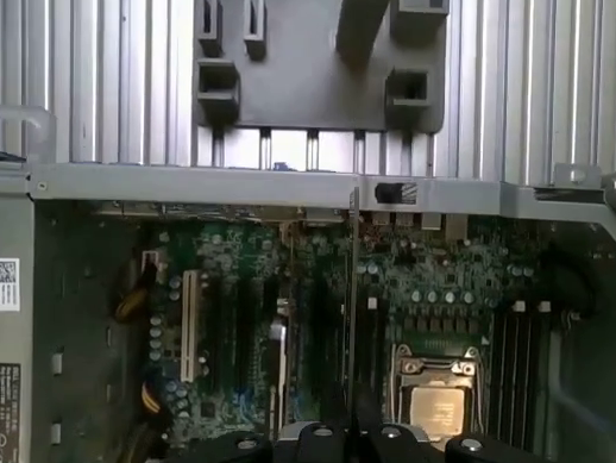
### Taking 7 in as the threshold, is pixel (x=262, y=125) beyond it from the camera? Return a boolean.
true

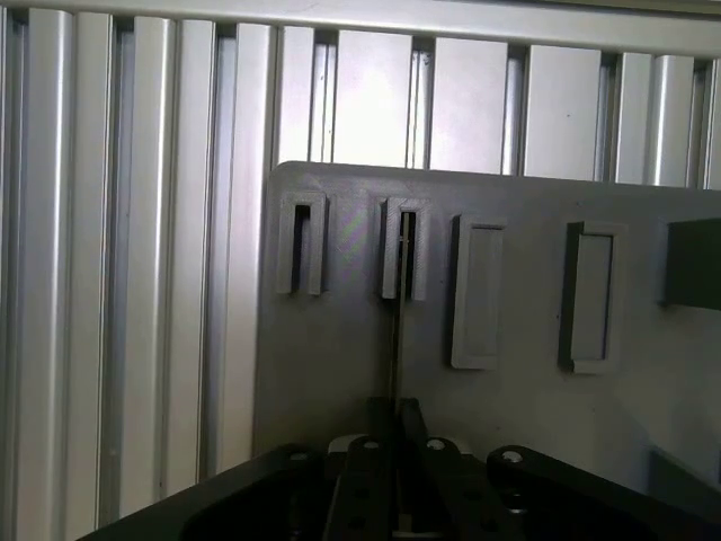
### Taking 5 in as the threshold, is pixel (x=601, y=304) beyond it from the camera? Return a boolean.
true

